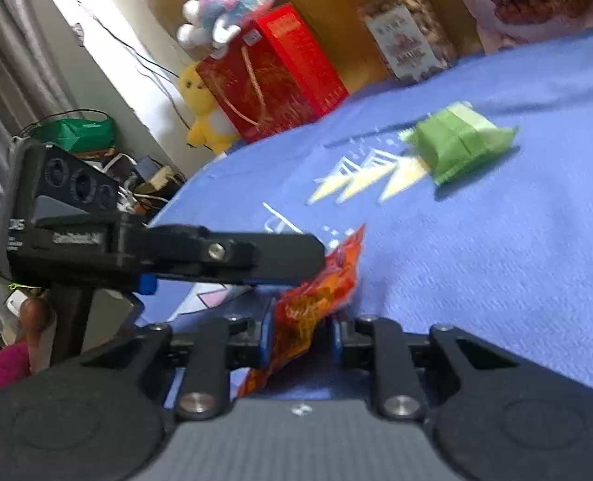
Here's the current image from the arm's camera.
- Which is more close to camera, the surface at (289, 179) or the surface at (184, 55)?
- the surface at (289, 179)
- Figure out the depth difference between the surface at (306, 126) and the closer surface at (370, 264)
Use centimetres.
- roughly 32.8 cm
- From the surface at (184, 55), how far is the surface at (306, 126) (centimetres)?
- roughly 48.1 cm
- dist the surface at (137, 249) to the surface at (47, 306) (centimetres)?
- roughly 11.2 cm
